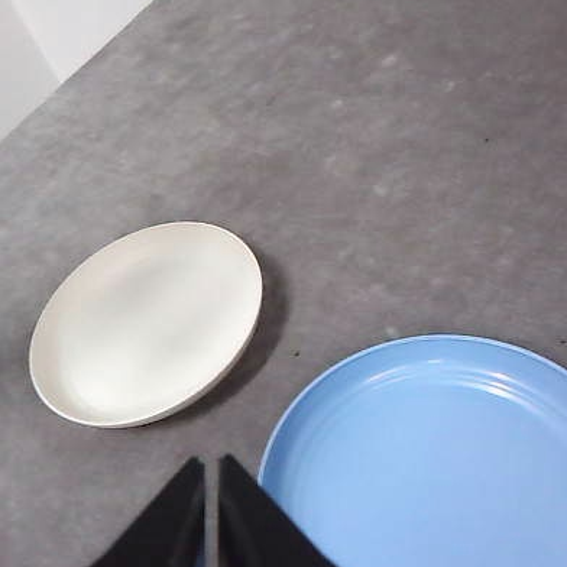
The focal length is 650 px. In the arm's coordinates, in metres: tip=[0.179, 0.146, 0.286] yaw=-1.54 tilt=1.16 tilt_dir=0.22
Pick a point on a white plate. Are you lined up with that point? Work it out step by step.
White plate: at (146, 320)
Where the gripper would land if it went straight down: below the image
Error right in the image: about -0.157 m
Error up in the image: about 0.305 m
Image right, in the arm's axes = (cos(yaw), sin(yaw)) = (cos(-1.54), sin(-1.54)) = (0.031, -1.000)
Image up, in the arm's axes = (-sin(yaw), cos(yaw)) = (1.000, 0.031)
Move = error right * image right + error up * image up = -0.157 * (0.031, -1.000) + 0.305 * (1.000, 0.031) = (0.300, 0.166) m
Target = tip + move = (0.179, 0.146) + (0.300, 0.166) = (0.479, 0.312) m
Distance to move = sqrt(0.300^2 + 0.166^2) = 0.343 m
Lined up (within 0.02 m)? 0.343 >= 0.02, so no
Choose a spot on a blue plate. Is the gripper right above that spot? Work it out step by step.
Blue plate: at (457, 492)
Where the gripper would land if it went straight down: below the image
Error right in the image: about 0.043 m
Error up in the image: about 0.118 m
Image right, in the arm's axes = (cos(yaw), sin(yaw)) = (cos(-1.54), sin(-1.54)) = (0.031, -1.000)
Image up, in the arm's axes = (-sin(yaw), cos(yaw)) = (1.000, 0.031)
Move = error right * image right + error up * image up = 0.043 * (0.031, -1.000) + 0.118 * (1.000, 0.031) = (0.119, -0.039) m
Target = tip + move = (0.179, 0.146) + (0.119, -0.039) = (0.298, 0.107) m
Distance to move = sqrt(0.119^2 + (-0.039)^2) = 0.125 m
Lined up (within 0.02 m)? 0.125 >= 0.02, so no
